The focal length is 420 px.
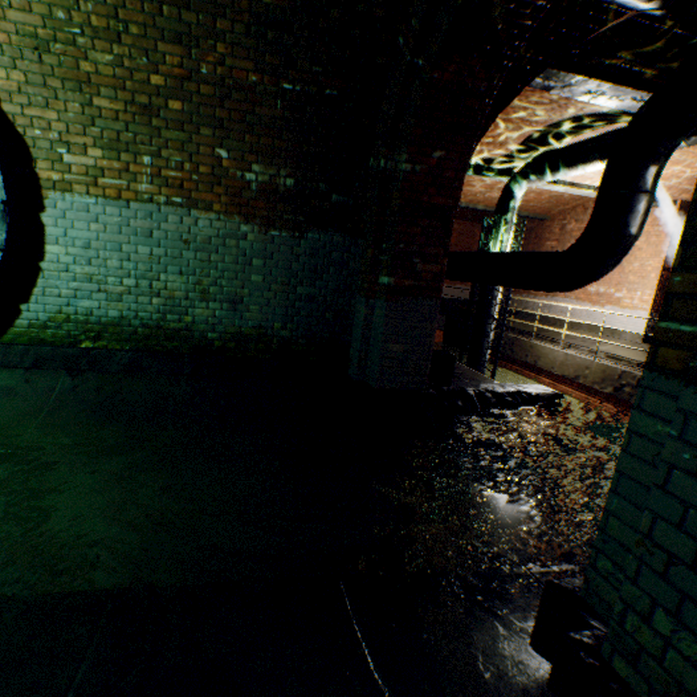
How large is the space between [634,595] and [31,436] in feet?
14.7

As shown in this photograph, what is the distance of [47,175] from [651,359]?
5331 mm

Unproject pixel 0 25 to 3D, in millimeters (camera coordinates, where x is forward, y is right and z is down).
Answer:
(3789, -3107, -2870)

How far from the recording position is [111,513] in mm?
3002

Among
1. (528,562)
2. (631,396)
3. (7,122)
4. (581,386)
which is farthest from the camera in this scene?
(581,386)

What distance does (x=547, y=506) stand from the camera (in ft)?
12.8

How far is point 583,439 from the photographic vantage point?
540 cm

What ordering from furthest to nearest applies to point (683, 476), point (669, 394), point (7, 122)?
point (7, 122)
point (669, 394)
point (683, 476)

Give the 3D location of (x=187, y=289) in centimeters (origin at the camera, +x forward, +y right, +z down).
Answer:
(490, -188, -68)

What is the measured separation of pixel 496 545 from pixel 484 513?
17.2 inches

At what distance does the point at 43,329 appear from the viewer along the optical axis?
15.1ft

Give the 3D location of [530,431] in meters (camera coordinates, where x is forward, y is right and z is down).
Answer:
(5.38, 2.28, 1.05)

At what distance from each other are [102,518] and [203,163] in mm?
3639

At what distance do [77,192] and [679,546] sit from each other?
5.45 m

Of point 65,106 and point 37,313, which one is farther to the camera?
point 37,313

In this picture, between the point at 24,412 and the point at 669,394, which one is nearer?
the point at 669,394

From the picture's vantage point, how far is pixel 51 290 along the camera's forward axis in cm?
456

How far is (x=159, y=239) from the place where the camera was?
471 cm

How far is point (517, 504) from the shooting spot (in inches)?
153

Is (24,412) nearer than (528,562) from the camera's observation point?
No

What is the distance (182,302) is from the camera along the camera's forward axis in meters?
4.91

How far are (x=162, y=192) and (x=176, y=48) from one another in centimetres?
133

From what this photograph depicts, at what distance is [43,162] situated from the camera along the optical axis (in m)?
4.27
